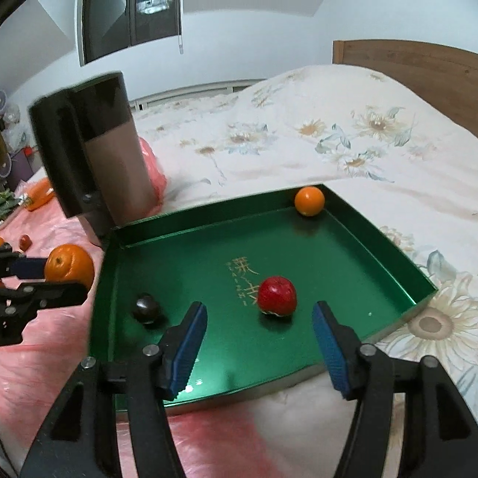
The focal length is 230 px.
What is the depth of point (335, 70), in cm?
67.1
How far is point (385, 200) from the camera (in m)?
0.31
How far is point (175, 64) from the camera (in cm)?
131.2
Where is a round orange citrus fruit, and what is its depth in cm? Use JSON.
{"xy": [309, 199], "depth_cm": 28.0}
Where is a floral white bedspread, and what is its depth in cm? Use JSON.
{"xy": [448, 213], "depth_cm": 27.4}
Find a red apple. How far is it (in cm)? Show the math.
Pixel: (277, 292)
Opposite edges: (257, 296), (296, 296)
Size in pixels = 296 − 257 = 39 px
True size ≈ 3.0 cm
Distance from the camera = focal length × true size / size in pixels = 230 × 3.0 / 39 = 17.7 cm
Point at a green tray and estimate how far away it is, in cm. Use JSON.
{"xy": [211, 254], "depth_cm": 24.8}
